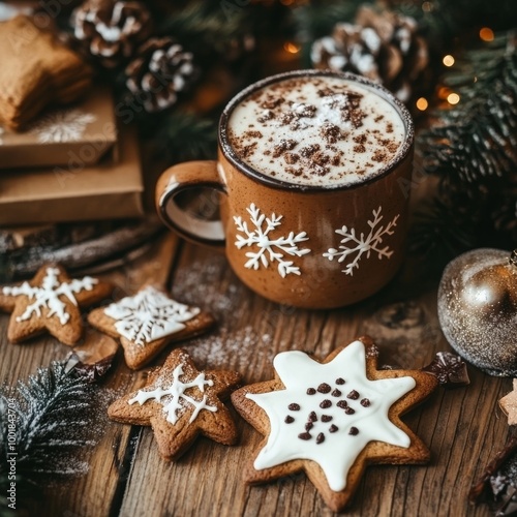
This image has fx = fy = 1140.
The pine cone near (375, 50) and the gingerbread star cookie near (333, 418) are 21 centimeters apart.
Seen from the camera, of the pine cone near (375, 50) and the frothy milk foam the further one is the pine cone.
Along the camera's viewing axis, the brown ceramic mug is 48 centimeters out.
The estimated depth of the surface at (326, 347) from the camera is 54 centimeters.
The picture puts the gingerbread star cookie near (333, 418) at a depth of 49 centimeters.
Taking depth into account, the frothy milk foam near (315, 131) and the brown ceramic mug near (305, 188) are 4 centimeters apart.
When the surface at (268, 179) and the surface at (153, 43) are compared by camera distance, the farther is the surface at (153, 43).
